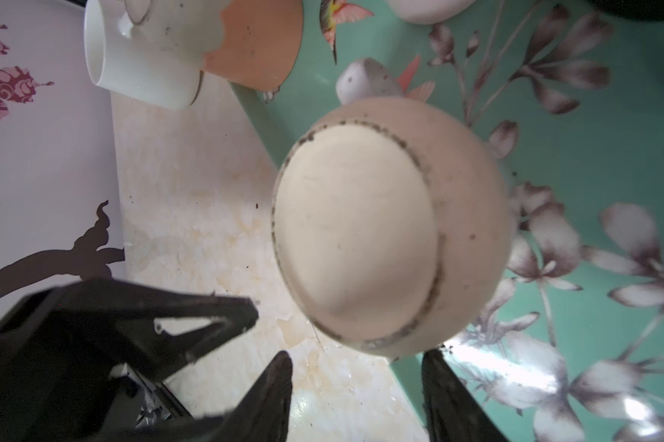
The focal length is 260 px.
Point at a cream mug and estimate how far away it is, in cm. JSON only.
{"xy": [392, 225], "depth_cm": 7.0}
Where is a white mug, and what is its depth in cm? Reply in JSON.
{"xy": [128, 67], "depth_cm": 26.2}
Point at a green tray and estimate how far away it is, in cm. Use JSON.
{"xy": [610, 133], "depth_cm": 11.1}
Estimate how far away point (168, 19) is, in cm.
15.4
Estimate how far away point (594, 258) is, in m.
0.12
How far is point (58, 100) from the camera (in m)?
0.52
